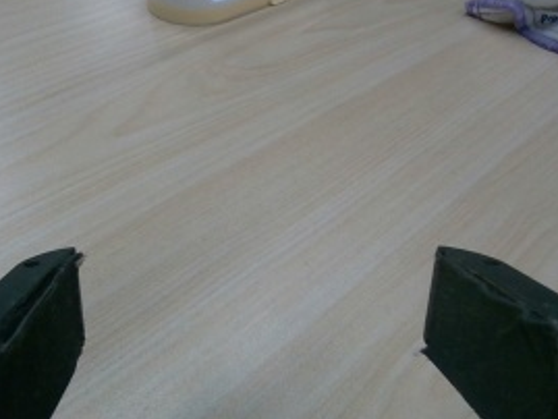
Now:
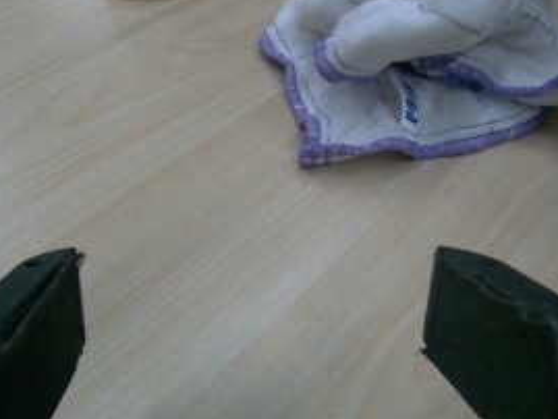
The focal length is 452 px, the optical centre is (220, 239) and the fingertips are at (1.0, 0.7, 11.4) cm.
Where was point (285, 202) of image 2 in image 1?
[314, 222]
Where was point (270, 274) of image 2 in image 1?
[299, 288]
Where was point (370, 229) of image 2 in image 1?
[393, 253]
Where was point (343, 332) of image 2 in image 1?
[364, 347]
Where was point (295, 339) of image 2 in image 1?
[320, 349]
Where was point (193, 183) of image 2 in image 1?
[229, 199]
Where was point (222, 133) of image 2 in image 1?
[257, 155]
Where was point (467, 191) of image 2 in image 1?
[485, 226]
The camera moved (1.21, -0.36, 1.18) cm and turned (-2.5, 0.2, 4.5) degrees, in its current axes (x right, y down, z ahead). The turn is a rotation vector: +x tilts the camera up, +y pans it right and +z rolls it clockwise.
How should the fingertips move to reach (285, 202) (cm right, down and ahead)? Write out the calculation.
Same point in image 1: (314, 222)
Lens distortion: small
Corrected for the turn = (314, 222) rotated by (2.5, -0.2, -4.5) degrees = (310, 195)
Shift in x = 310 − 285 = 25 px
Pixels from centre = 310 − 220 = 90 px
Depth = (focal length × move right − pixels from centre × move ahead) ÷ shift = (452 × 1.21 − 90 × 1.18) ÷ 25 = (546.92 − 106.2) ÷ 25 = 440.72 ÷ 25 = 17.6 cm
Right of the camera = (x − centre x) × depth ÷ focal length = (285 − 220) × 17.6 ÷ 452 = 2.5 cm
Down from the camera = (y − centre y) × depth ÷ focal length = (202 − 239) × 17.6 ÷ 452 = -1.4 cm
From the fingertips = (right, down, depth) − fingertips = (2.5, -1.4, 17.6) − (1.0, 0.7, 11.4) = (1.5, -2.1, 6.2) cm
Between the fingers? no
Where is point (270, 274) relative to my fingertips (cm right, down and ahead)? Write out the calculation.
Same point in image 1: (299, 288)
Lens distortion: small
Corrected for the turn = (299, 288) rotated by (2.5, -0.2, -4.5) degrees = (300, 262)
Shift in x = 300 − 270 = 30 px
Pixels from centre = 300 − 220 = 80 px
Depth = (focal length × move right − pixels from centre × move ahead) ÷ shift = (452 × 1.21 − 80 × 1.18) ÷ 30 = (546.92 − 94.4) ÷ 30 = 452.52 ÷ 30 = 15.1 cm
Right of the camera = (x − centre x) × depth ÷ focal length = (270 − 220) × 15.1 ÷ 452 = 1.7 cm
Down from the camera = (y − centre y) × depth ÷ focal length = (274 − 239) × 15.1 ÷ 452 = 1.2 cm
From the fingertips = (right, down, depth) − fingertips = (1.7, 1.2, 15.1) − (1.0, 0.7, 11.4) = (0.7, 0.5, 3.7) cm
Between the fingers? no
